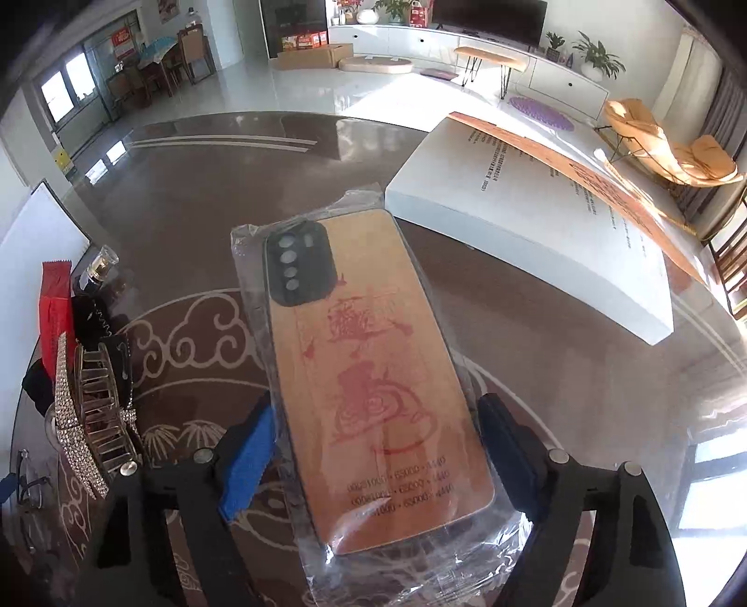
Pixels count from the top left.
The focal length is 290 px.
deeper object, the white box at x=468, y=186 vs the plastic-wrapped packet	the white box
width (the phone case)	0.069 m
